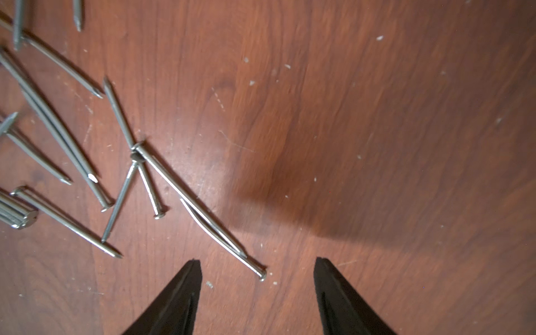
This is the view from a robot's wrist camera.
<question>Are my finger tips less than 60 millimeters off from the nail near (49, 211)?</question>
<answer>No.</answer>
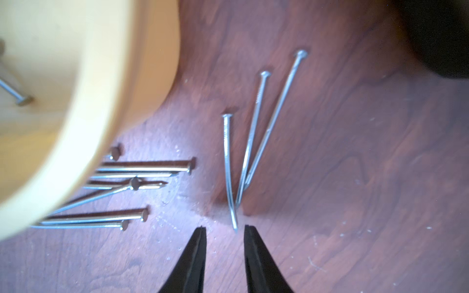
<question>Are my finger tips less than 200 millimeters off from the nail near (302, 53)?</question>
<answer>Yes.</answer>
